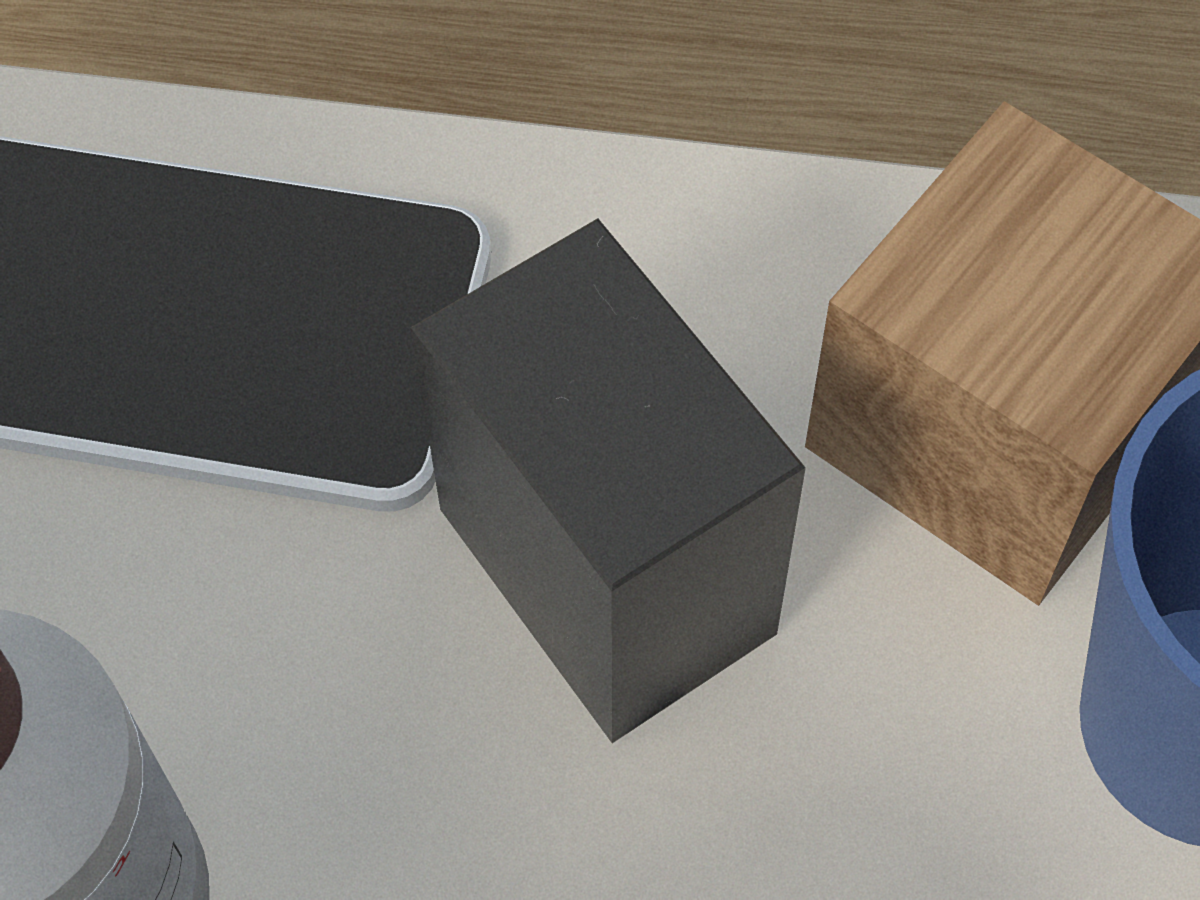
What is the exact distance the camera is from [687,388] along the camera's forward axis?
365 millimetres

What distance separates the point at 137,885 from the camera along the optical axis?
1.149 feet

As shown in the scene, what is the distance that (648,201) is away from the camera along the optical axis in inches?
18.52

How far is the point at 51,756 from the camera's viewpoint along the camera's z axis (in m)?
0.320

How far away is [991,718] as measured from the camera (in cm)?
41.5

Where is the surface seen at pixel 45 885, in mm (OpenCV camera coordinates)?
(-83, 65, 322)

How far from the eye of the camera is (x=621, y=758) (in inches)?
16.19

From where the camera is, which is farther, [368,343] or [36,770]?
[368,343]

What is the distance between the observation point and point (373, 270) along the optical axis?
0.453 meters

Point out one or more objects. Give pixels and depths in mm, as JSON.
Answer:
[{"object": "cube", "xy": [1009, 348], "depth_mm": 387}]

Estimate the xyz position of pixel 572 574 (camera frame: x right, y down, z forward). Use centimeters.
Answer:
(-0.5, 2.1, 36.6)

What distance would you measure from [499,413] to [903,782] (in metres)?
0.111

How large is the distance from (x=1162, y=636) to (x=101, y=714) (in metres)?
0.164

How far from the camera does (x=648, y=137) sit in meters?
0.479

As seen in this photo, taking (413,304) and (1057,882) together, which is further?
(413,304)

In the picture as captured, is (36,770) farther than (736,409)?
No

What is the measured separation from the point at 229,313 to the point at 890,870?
0.175m
